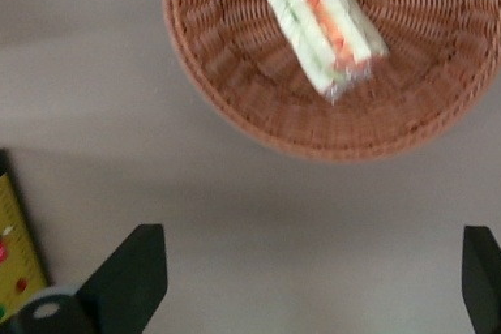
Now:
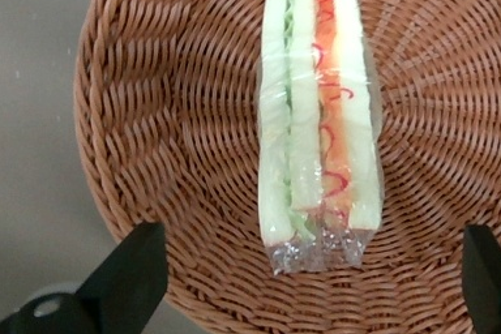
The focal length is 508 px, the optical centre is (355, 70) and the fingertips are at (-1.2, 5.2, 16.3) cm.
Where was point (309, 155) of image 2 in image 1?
[318, 38]
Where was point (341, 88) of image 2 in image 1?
out of view
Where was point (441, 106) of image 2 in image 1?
out of view
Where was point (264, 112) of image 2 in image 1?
[286, 30]
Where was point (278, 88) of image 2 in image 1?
[286, 14]
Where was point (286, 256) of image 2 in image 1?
[332, 91]
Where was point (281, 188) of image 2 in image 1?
[313, 63]
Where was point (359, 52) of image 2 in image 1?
out of view
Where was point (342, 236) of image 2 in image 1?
[355, 69]
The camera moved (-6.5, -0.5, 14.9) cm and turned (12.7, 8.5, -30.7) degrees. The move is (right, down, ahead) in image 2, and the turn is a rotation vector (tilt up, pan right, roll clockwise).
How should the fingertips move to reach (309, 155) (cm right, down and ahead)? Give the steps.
Same point in image 1: (318, 38)
Lens distortion: small
Corrected for the turn = (318, 38) rotated by (-12.7, -8.5, 30.7) degrees = (236, 111)
Shift in x = 236 − 309 = -73 px
Pixels from centre = 236 − 355 = -119 px
Depth = (focal length × move right − pixels from centre × move ahead) ÷ shift = (508 × (-6.5) − (-119) × 14.9) ÷ (-73) = (-3302 − (-1773.1)) ÷ (-73) = -1528.9 ÷ (-73) = 20.9 cm
Right of the camera = (x − centre x) × depth ÷ focal length = (309 − 355) × 20.9 ÷ 508 = -1.9 cm
Down from the camera = (y − centre y) × depth ÷ focal length = (155 − 70) × 20.9 ÷ 508 = 3.5 cm
From the fingertips = (right, down, depth) − fingertips = (-1.9, 3.5, 20.9) − (-1.2, 5.2, 16.3) = (-0.7, -1.7, 4.6) cm
Would the fingertips close on that exact spot? no
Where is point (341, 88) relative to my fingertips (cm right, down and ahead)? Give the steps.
Same point in image 1: out of view, so can't triangulate
Depth ≈ 22.9 cm
Right of the camera = (x − centre x) × depth ÷ focal length = (341 − 355) × 22.9 ÷ 508 = -0.6 cm
Down from the camera = (y − centre y) × depth ÷ focal length = (88 − 70) × 22.9 ÷ 508 = 0.8 cm
From the fingertips = (right, down, depth) − fingertips = (-0.6, 0.8, 22.9) − (-1.2, 5.2, 16.3) = (0.6, -4.4, 6.6) cm
Would the fingertips close on that exact spot? no
